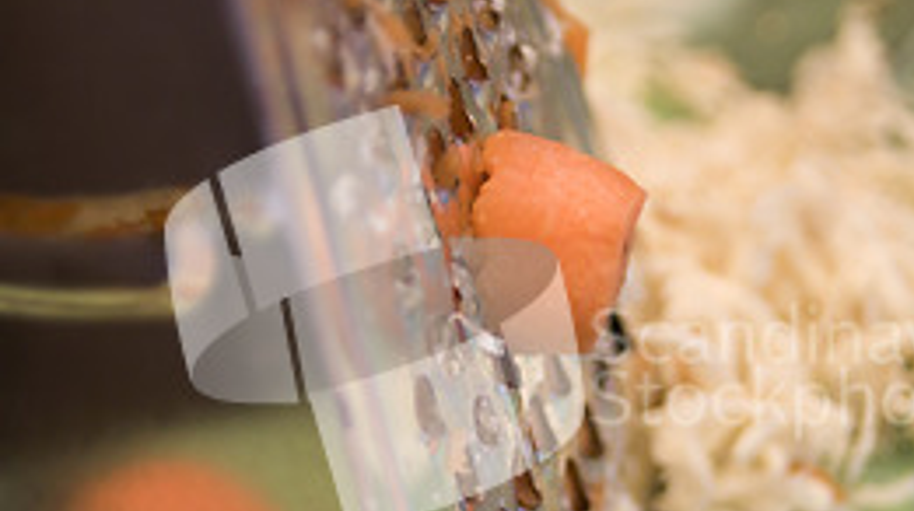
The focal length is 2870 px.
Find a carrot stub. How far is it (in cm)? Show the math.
Location: (562, 215)
Edges: (502, 131), (618, 292)
Size in pixels = sqrt((618 - 502)^2 + (292 - 131)^2) = 198 px
Actual size: about 3.1 cm
Distance = focal length * actual size / size in pixels = 2870 * 3.1 / 198 = 44.9 cm
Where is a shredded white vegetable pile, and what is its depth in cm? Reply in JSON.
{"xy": [803, 299], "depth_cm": 53.9}
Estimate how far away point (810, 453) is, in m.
0.524
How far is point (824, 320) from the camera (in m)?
0.537
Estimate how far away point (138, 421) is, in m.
0.409
